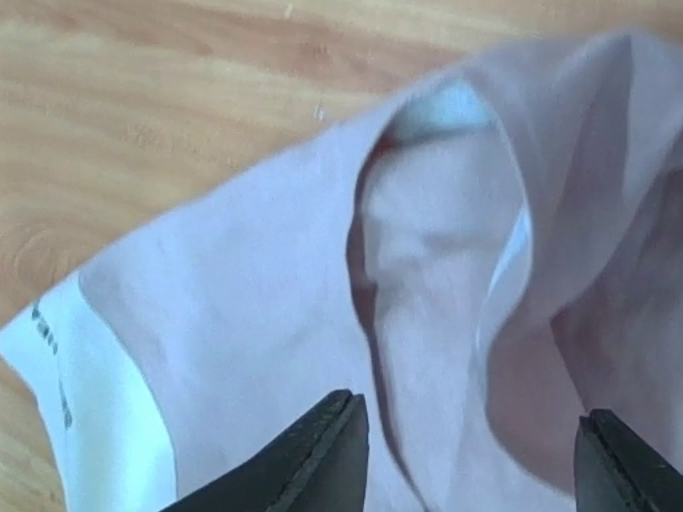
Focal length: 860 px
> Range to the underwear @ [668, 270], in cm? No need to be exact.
17 centimetres
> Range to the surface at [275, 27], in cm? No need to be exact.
24 centimetres
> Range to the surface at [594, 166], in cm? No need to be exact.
16 centimetres
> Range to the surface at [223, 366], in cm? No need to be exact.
27 centimetres
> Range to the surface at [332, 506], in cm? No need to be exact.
12 centimetres
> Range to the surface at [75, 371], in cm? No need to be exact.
30 centimetres
